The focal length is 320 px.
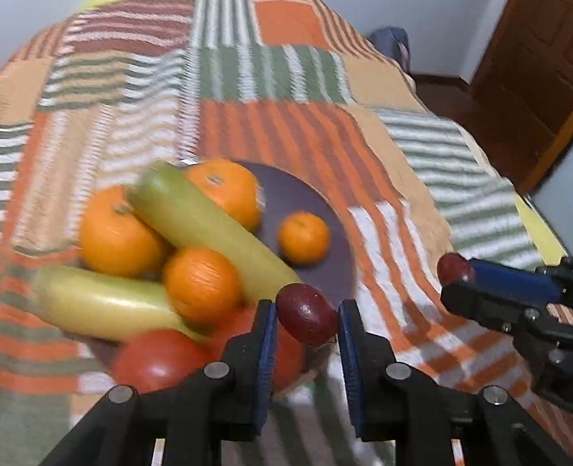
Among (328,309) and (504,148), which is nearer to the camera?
(328,309)

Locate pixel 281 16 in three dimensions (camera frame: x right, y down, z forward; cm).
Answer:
(-1.5, -36.3, 45.4)

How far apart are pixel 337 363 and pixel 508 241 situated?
0.729 ft

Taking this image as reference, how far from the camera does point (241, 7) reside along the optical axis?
455 millimetres

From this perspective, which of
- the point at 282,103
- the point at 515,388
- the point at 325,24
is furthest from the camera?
the point at 325,24

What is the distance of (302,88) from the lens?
1.224 ft

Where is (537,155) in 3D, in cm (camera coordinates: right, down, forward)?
(144.4, -45.0, 140.0)

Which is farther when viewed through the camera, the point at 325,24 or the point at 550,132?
the point at 550,132

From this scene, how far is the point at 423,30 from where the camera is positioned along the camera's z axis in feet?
4.64

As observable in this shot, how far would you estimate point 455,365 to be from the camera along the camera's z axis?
7.23 inches

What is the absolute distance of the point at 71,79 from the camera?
0.30m

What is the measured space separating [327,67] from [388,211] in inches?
10.15

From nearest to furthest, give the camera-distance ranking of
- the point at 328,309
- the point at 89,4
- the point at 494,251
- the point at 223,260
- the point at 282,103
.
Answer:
the point at 328,309
the point at 223,260
the point at 494,251
the point at 282,103
the point at 89,4

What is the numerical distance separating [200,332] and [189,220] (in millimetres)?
58

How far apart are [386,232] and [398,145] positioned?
0.13m

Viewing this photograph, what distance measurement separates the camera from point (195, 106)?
321 mm

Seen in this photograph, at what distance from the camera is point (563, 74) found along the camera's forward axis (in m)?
1.08

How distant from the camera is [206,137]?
11.62 inches

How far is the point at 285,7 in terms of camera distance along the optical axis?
1.552 feet

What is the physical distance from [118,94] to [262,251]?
0.29 metres

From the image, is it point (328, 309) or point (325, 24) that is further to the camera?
point (325, 24)

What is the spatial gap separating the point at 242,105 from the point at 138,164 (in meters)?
0.14

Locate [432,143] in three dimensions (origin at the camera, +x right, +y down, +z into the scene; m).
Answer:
(0.170, -0.106, 0.339)
